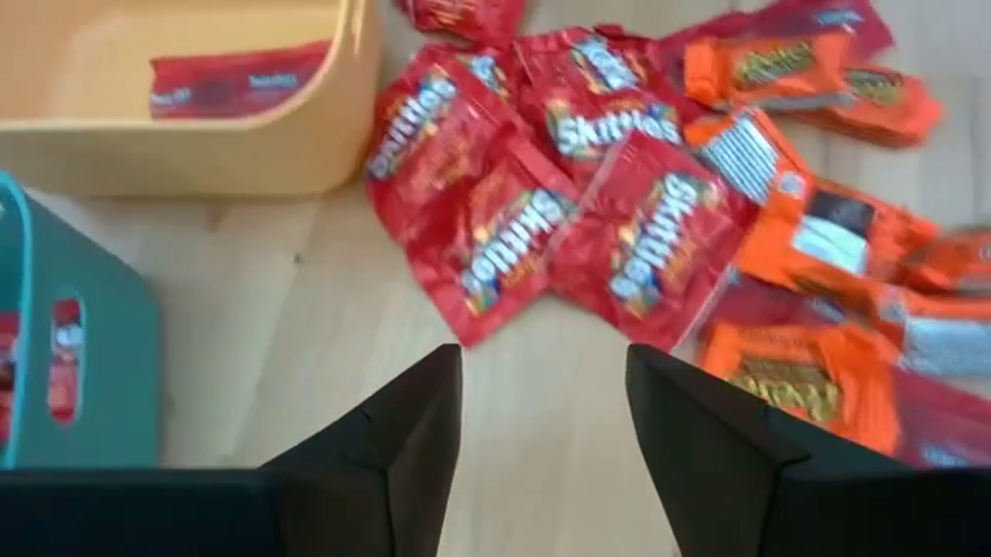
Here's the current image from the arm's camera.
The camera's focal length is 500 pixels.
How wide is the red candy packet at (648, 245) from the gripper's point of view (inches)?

about 2.6 inches

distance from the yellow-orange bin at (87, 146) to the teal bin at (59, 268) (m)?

about 0.050 meters

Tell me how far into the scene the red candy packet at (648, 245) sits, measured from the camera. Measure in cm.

about 21.0 centimeters

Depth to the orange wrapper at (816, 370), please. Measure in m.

about 0.195 meters

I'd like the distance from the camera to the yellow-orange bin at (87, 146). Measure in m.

about 0.189 meters

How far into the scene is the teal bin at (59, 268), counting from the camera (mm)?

about 173 millimeters

